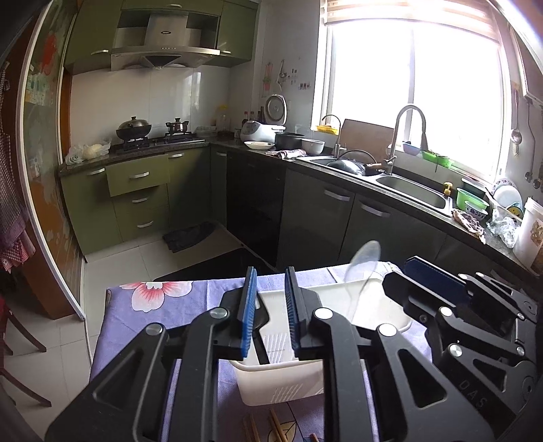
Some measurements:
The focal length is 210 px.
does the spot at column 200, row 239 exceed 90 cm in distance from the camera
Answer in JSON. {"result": true}
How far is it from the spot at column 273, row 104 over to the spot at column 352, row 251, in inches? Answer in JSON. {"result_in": 50.9}
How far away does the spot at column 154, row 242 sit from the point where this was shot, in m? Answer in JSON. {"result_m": 1.636}
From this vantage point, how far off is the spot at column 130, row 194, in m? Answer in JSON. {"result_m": 1.308}
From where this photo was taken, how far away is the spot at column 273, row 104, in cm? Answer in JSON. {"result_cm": 149.6}
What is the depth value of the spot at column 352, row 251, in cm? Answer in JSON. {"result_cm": 87.2}
